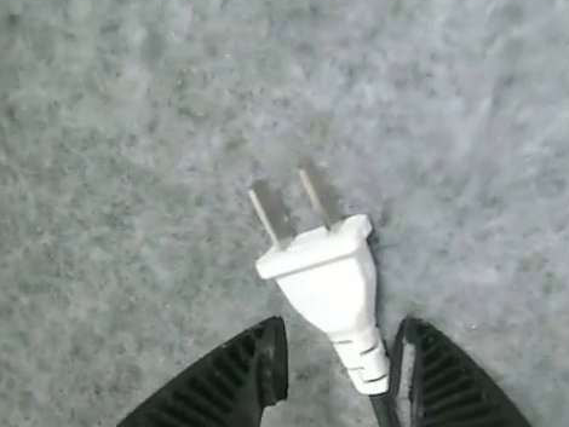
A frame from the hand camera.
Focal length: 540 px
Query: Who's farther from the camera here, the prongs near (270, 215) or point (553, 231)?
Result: Looks like the prongs near (270, 215).
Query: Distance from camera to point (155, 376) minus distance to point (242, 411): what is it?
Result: Roughly 4.6 centimeters farther from the camera.
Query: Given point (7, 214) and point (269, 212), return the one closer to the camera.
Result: I'd say point (269, 212).
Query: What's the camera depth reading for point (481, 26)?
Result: About 9.8 centimeters.
